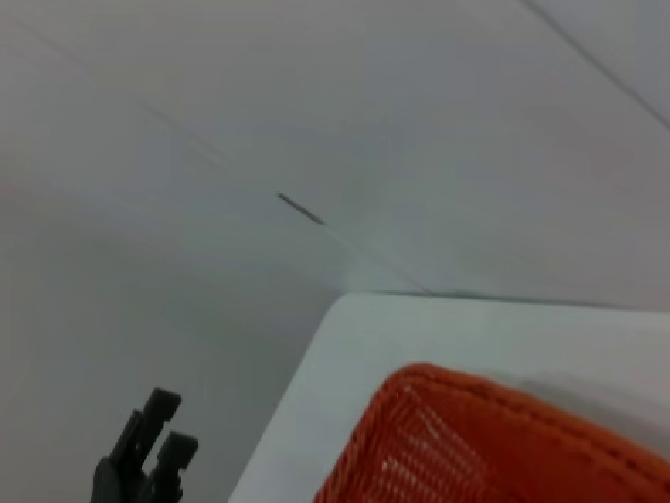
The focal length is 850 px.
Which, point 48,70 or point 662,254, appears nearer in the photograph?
point 662,254

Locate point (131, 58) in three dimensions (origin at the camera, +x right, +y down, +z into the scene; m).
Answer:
(-0.129, -0.123, 0.555)

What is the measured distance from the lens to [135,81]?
1.933 ft

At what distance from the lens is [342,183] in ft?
1.888

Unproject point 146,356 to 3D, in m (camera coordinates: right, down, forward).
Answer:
(-0.276, 0.154, 1.280)

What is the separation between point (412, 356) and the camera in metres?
0.710

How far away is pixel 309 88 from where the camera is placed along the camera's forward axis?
1.542 feet

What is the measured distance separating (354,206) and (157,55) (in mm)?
167

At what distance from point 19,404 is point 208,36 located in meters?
0.891

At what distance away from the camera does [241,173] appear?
2.152 feet

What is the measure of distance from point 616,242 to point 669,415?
0.324 feet

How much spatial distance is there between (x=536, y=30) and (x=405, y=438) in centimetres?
28.3

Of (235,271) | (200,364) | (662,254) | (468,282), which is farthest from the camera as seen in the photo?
(200,364)

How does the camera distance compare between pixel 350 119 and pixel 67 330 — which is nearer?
pixel 350 119

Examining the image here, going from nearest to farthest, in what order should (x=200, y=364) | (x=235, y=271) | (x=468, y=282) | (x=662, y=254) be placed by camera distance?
(x=662, y=254), (x=468, y=282), (x=235, y=271), (x=200, y=364)

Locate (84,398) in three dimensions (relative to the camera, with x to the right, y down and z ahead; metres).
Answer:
(-0.357, 0.211, 1.252)

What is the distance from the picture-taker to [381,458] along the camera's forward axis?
20.65 inches

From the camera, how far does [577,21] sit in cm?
31.6

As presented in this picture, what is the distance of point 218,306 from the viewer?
3.807ft

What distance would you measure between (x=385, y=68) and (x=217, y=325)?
0.913m

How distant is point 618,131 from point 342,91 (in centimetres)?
15.2

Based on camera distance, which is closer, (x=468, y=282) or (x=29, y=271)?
(x=468, y=282)

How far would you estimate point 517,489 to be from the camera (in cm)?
50.4
